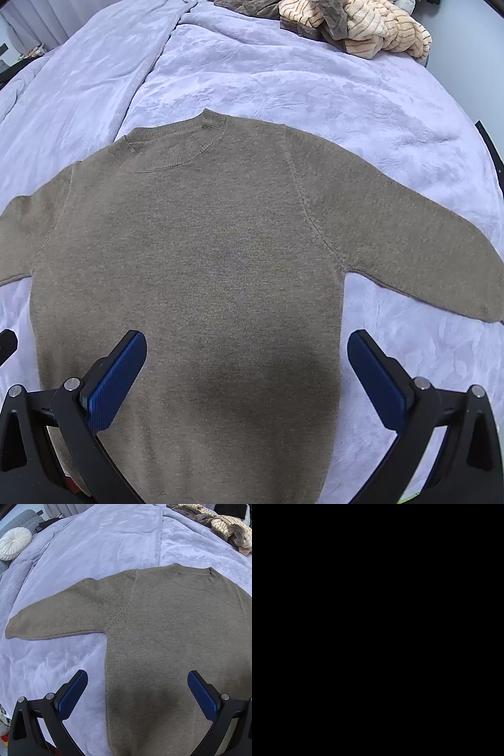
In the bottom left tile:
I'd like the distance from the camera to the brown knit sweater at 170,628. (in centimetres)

25 cm

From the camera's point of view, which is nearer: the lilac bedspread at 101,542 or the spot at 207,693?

the spot at 207,693

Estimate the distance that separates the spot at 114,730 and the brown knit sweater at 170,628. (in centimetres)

27 cm

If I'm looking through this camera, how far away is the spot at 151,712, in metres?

0.20 m

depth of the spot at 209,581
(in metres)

0.26 m

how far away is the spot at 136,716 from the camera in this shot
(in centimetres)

21 cm

